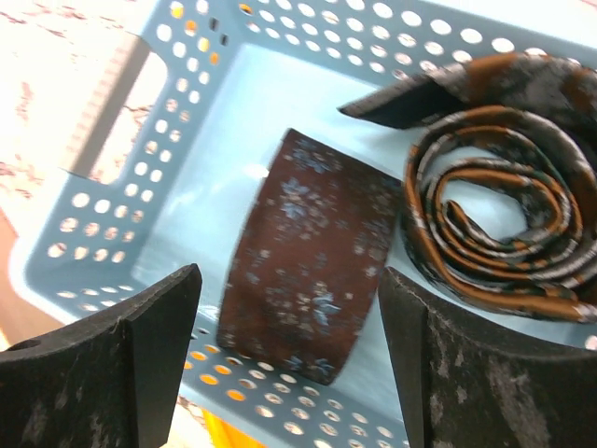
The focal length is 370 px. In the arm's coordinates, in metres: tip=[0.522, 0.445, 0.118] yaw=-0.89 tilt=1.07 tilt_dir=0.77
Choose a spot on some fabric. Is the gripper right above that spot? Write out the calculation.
Fabric: pixel (313, 246)
Going straight down, the gripper lands at: (297, 277)
Gap right in the image ≈ 0.008 m
Gap up in the image ≈ 0.014 m
Image right, in the arm's axes = (cos(yaw), sin(yaw)) = (cos(-0.89), sin(-0.89)) = (0.629, -0.777)
Image up, in the arm's axes = (-sin(yaw), cos(yaw)) = (0.777, 0.629)
Move = gap right · image right + gap up · image up = 0.008 · (0.629, -0.777) + 0.014 · (0.777, 0.629) = (0.016, 0.003) m
New position = tip + move = (0.522, 0.445) + (0.016, 0.003) = (0.538, 0.448) m
Distance to move = √(0.016² + 0.003²) = 0.016 m
Lined up (within 0.02 m)? 0.016 < 0.02, so yes
